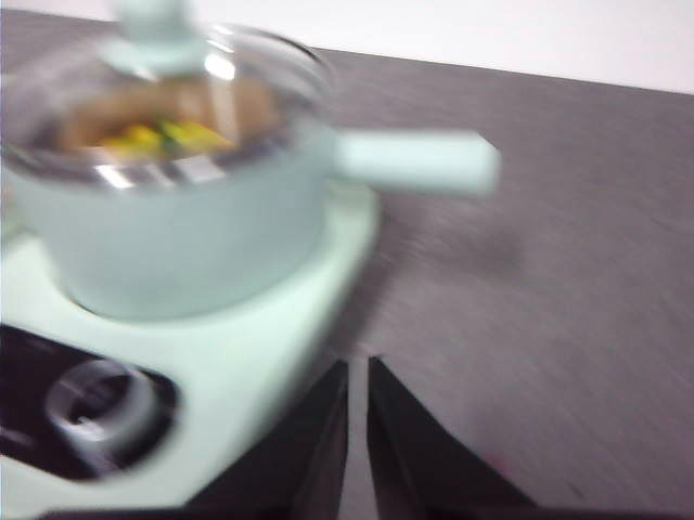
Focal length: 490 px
> Is it the case that the pumpkin at (164, 137) is closer to the camera than the steamer at (185, 232)? (Y/N)
N
> What depth would a depth sensor at the camera report for the spot at (196, 256)? Use inches.
8.4 inches
> Tell me the distance from the viewpoint to the spot at (643, 87). Use inches.
23.0 inches
